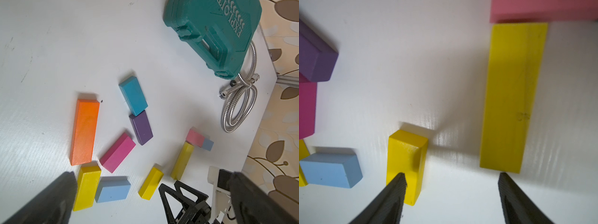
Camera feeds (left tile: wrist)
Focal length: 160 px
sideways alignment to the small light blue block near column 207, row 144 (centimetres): right by 15.5
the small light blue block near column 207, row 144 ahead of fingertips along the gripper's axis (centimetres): 27.4
